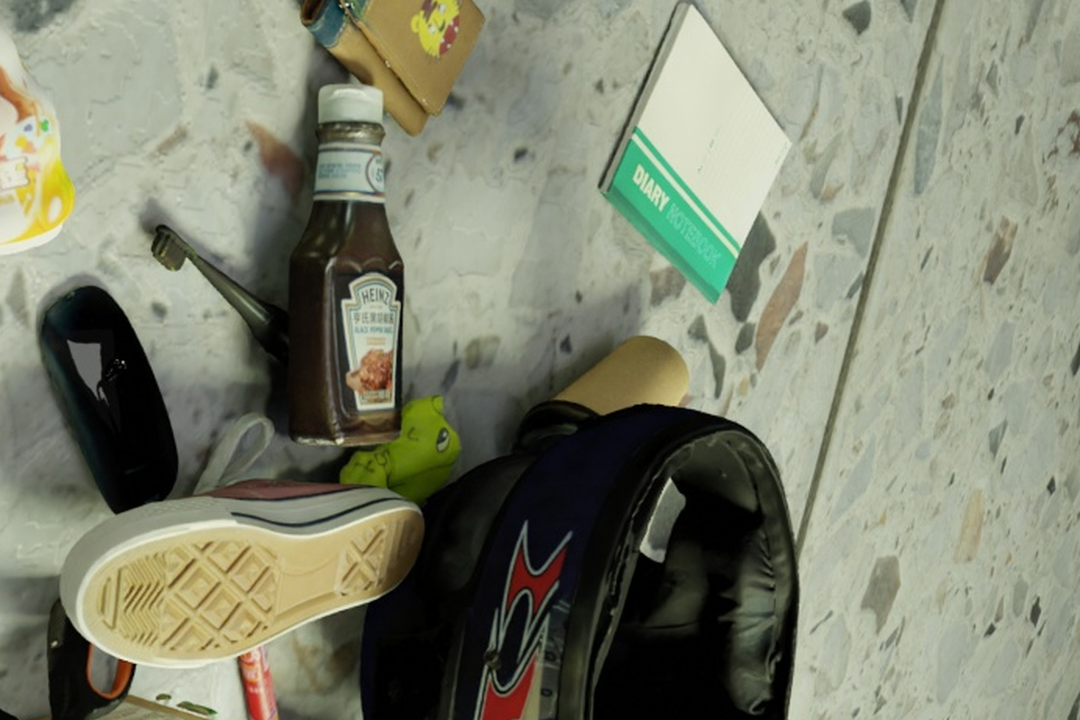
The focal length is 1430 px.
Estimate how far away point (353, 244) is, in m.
0.771
